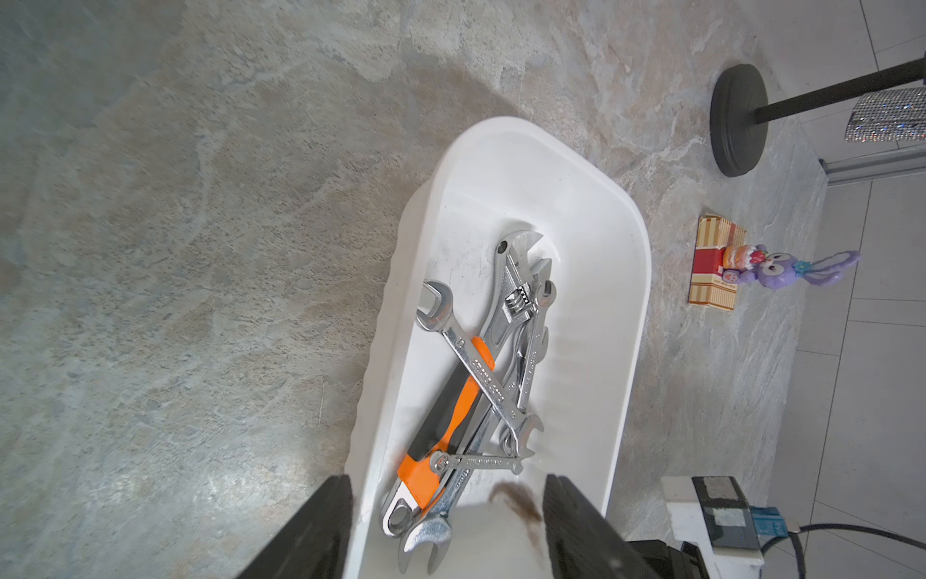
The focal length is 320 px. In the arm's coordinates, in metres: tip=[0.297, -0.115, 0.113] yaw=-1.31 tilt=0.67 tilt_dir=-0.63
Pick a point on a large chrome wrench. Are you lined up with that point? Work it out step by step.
Large chrome wrench: at (439, 320)
Spot straight below the gripper: (356, 386)
Error right in the image ≈ 0.044 m
Error up in the image ≈ 0.034 m
Image right, in the arm's axes = (cos(yaw), sin(yaw)) = (cos(-1.31), sin(-1.31)) = (0.258, -0.966)
Image up, in the arm's axes = (-sin(yaw), cos(yaw)) = (0.966, 0.258)
Move = error right × image right + error up × image up = 0.044 × (0.258, -0.966) + 0.034 × (0.966, 0.258) = (0.044, -0.034) m
Goal = tip + move = (0.297, -0.115) + (0.044, -0.034) = (0.341, -0.149) m
Length of the move = √(0.044² + (-0.034)²) = 0.056 m
Lined up (within 0.02 m)? 0.056 ≥ 0.02, so no
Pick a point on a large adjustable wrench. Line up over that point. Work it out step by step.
Large adjustable wrench: at (448, 425)
Spot straight below the gripper: (356, 386)
Error right in the image ≈ 0.051 m
Error up in the image ≈ -0.027 m
Image right, in the arm's axes = (cos(yaw), sin(yaw)) = (cos(-1.31), sin(-1.31)) = (0.258, -0.966)
Image up, in the arm's axes = (-sin(yaw), cos(yaw)) = (0.966, 0.258)
Move = error right × image right + error up × image up = 0.051 × (0.258, -0.966) + (-0.027) × (0.966, 0.258) = (-0.013, -0.056) m
Goal = tip + move = (0.297, -0.115) + (-0.013, -0.056) = (0.284, -0.171) m
Length of the move = √((-0.013)² + (-0.056)²) = 0.057 m
Lined up already (within 0.02 m)? 0.057 ≥ 0.02, so no
